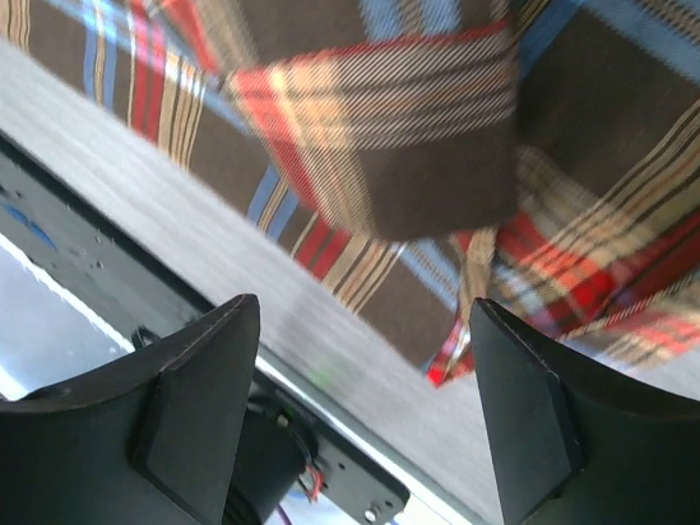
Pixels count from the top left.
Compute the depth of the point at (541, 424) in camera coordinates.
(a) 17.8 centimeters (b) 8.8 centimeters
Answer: b
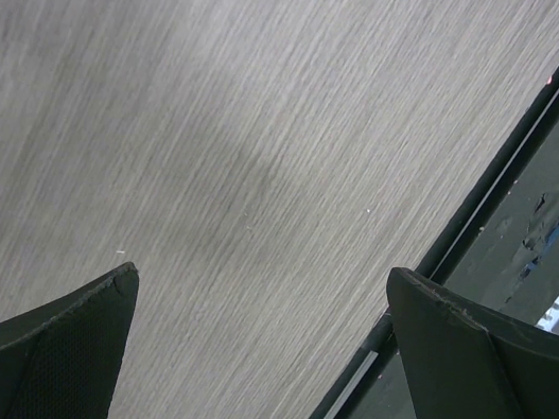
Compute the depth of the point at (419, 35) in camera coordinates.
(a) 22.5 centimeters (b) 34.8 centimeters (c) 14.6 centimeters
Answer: a
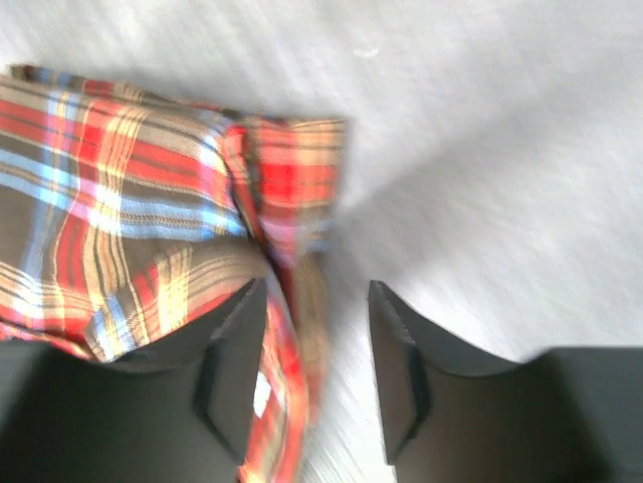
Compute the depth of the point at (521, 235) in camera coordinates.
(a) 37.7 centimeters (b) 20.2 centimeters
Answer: b
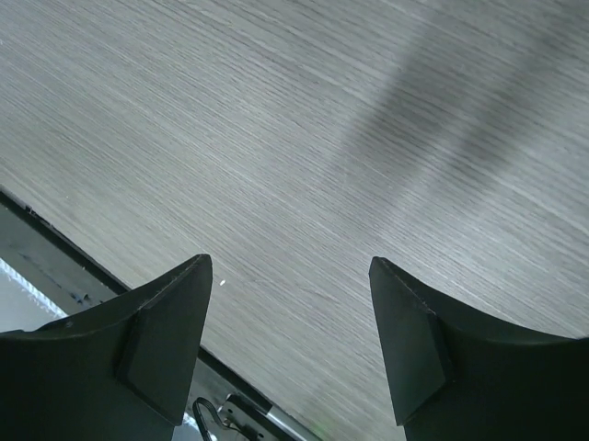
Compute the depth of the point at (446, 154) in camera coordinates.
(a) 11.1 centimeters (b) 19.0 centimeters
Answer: b
